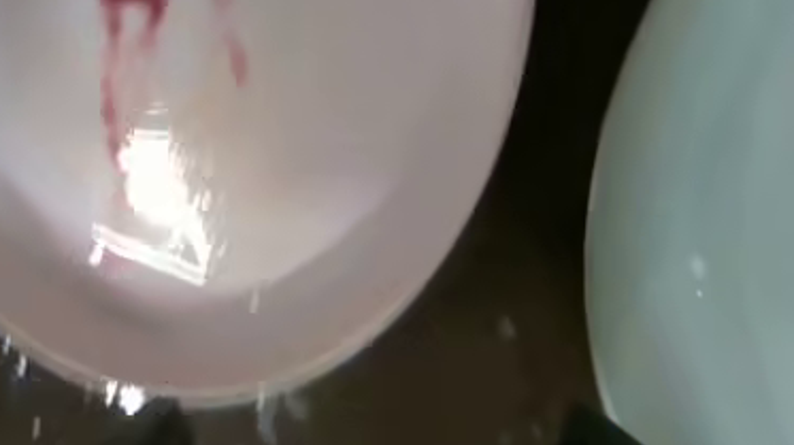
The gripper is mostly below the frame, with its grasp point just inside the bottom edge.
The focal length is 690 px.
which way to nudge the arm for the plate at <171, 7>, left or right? left
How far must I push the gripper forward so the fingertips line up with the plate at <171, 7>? 8.5 cm
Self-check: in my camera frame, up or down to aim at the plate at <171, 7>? up
